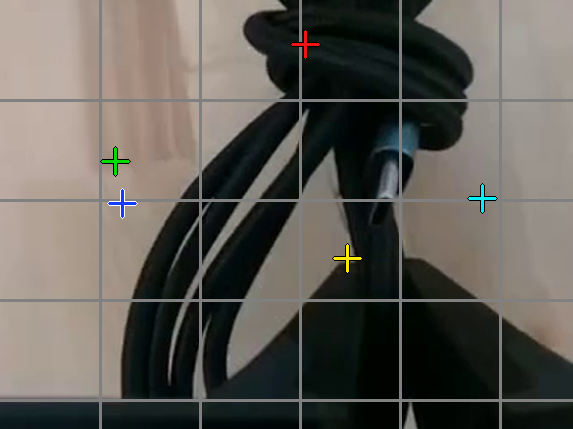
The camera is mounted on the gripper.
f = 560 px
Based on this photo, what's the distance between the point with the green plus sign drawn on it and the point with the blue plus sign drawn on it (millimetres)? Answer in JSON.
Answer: {"estimate_mm": 11}
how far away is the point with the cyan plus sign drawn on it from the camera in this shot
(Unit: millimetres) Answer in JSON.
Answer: {"estimate_mm": 125}
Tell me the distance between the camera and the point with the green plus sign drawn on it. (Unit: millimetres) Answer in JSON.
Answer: {"estimate_mm": 144}
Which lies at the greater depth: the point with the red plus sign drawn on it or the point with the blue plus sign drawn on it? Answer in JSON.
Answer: {"estimate": "point with the blue plus sign drawn on it"}
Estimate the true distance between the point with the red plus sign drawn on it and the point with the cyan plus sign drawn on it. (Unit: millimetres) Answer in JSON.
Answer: {"estimate_mm": 59}
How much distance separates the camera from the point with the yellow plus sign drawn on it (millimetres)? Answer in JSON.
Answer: {"estimate_mm": 132}
